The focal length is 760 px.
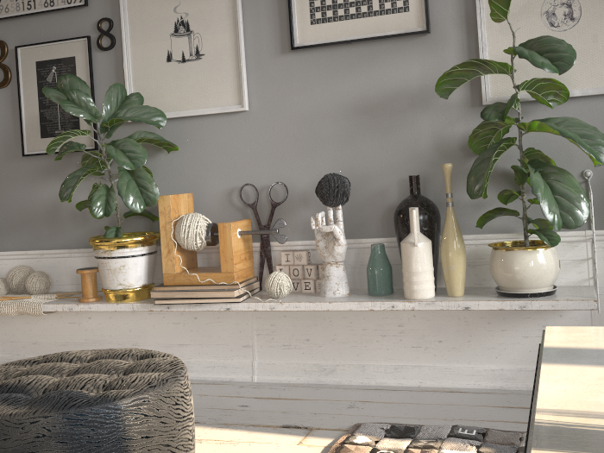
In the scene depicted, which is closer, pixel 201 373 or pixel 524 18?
pixel 524 18

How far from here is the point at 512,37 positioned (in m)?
2.85

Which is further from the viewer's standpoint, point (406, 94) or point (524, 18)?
point (406, 94)

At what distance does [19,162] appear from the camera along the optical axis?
12.0ft

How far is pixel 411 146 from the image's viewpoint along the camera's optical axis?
3038 mm

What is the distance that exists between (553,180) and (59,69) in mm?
2266

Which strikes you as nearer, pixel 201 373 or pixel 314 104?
pixel 314 104

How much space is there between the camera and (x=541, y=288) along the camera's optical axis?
8.81ft

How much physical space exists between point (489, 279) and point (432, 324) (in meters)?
0.29

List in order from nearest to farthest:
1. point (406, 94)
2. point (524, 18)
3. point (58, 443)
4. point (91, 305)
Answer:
point (58, 443) → point (524, 18) → point (406, 94) → point (91, 305)

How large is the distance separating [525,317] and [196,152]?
5.03 feet

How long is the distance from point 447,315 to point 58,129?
1.96 m

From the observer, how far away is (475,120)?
2947mm

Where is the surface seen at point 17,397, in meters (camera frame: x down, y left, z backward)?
(0.45, 0.75, -2.03)

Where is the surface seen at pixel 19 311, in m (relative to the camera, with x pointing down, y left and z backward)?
(0.37, 1.23, -3.35)

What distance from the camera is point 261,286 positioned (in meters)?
3.28

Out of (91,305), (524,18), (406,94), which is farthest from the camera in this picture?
(91,305)

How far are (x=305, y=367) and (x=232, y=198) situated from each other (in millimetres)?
781

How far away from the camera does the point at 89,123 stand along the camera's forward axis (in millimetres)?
3051

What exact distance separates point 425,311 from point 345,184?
61cm

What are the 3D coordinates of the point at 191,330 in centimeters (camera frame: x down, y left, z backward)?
(46, 49, -343)

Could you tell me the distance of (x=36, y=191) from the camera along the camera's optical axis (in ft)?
12.0

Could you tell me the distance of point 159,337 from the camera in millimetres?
3487
